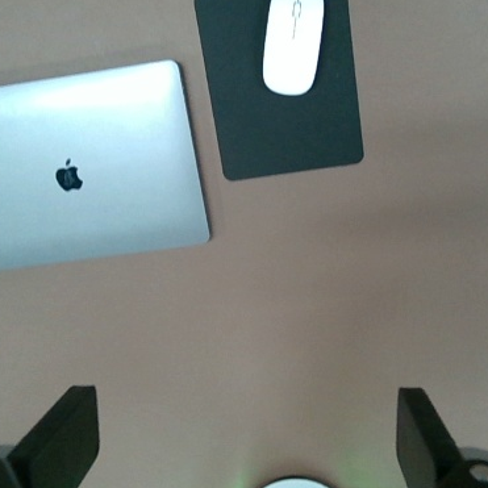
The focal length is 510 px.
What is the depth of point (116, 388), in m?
0.677
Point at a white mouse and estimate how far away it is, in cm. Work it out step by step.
Location: (296, 8)
Endpoints: (265, 35), (320, 42)
Apparent span = sqrt((320 - 265)^2 + (42 - 35)^2) = 55 px
Actual span ≈ 5.9 cm
Depth = focal length * actual span / apparent span = 510 * 5.9 / 55 = 54.7 cm
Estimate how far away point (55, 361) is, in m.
0.667
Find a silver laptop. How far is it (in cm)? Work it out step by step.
Location: (69, 169)
Endpoints: (49, 78), (77, 259)
Apparent span = sqrt((77 - 49)^2 + (259 - 78)^2) = 183 px
Actual span ≈ 21.4 cm
Depth = focal length * actual span / apparent span = 510 * 21.4 / 183 = 59.6 cm
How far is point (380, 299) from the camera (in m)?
0.639
